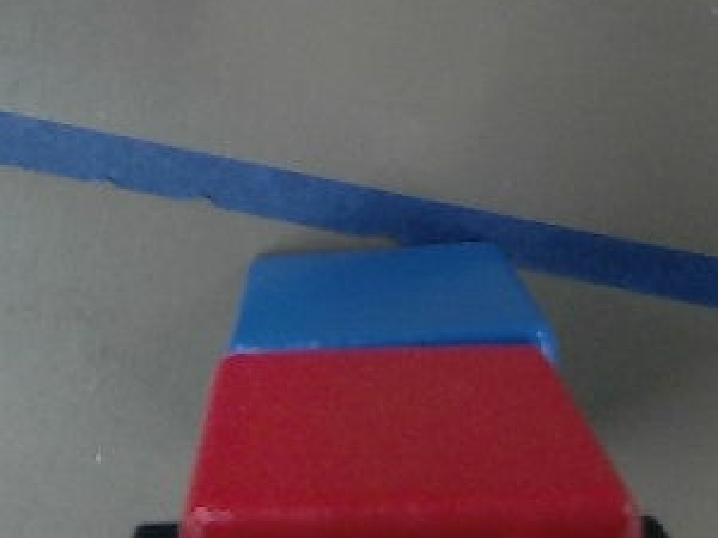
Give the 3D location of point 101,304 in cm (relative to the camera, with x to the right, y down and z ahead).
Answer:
(-5.0, 0.7, 21.6)

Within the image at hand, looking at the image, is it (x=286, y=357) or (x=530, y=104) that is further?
(x=530, y=104)

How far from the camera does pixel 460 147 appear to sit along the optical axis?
0.210m

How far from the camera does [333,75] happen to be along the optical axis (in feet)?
0.674

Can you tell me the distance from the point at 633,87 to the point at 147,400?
112 millimetres

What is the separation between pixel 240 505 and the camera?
5.08 inches

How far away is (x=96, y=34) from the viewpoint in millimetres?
202

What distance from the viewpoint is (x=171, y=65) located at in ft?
0.669

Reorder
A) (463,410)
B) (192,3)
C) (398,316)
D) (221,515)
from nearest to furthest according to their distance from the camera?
(221,515) < (463,410) < (398,316) < (192,3)

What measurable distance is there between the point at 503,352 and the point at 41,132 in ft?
0.324

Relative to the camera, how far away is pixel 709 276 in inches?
8.64

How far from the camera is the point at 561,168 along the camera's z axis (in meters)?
0.212

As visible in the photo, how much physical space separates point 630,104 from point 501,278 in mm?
45

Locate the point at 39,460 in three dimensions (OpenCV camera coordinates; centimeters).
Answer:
(-6.4, 3.8, 22.4)

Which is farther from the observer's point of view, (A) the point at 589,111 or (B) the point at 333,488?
(A) the point at 589,111

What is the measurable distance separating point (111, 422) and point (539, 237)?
0.302ft

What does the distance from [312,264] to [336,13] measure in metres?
0.047

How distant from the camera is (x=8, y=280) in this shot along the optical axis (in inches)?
8.42

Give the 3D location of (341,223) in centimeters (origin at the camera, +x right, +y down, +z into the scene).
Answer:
(-0.3, -0.9, 21.3)

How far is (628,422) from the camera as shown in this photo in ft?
0.746

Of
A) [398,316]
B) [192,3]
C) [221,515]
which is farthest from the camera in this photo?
[192,3]

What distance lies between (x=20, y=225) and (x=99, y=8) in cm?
4.5

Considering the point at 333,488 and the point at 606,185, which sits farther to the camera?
the point at 606,185
